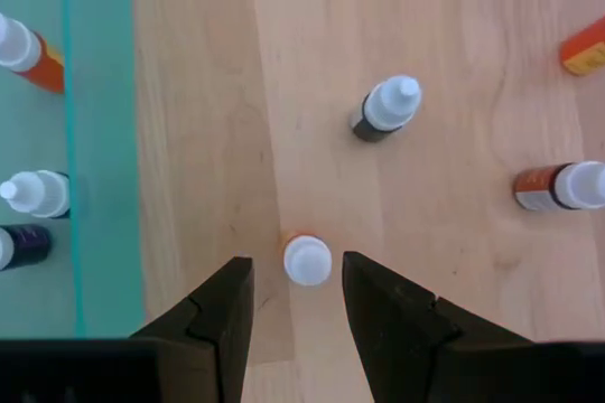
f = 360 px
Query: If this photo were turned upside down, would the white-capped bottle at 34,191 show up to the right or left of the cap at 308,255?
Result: right
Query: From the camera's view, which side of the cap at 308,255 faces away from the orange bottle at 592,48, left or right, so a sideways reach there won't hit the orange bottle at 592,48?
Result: left
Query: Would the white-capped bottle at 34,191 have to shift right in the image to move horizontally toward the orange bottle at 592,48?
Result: yes
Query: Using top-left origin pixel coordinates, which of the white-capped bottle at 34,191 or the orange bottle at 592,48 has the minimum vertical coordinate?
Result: the orange bottle
